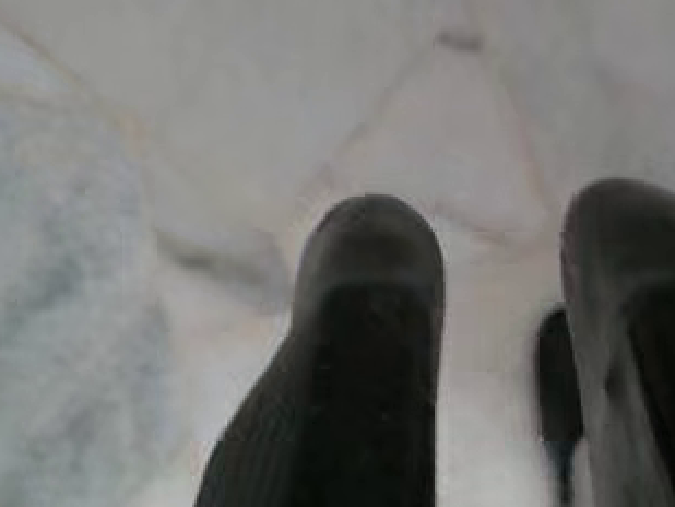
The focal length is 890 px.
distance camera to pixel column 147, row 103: 0.691 meters.
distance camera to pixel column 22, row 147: 0.712 meters.
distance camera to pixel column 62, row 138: 0.705 meters.
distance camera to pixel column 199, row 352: 0.690 meters.
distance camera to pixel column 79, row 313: 0.708 meters.
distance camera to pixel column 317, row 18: 0.664 meters.
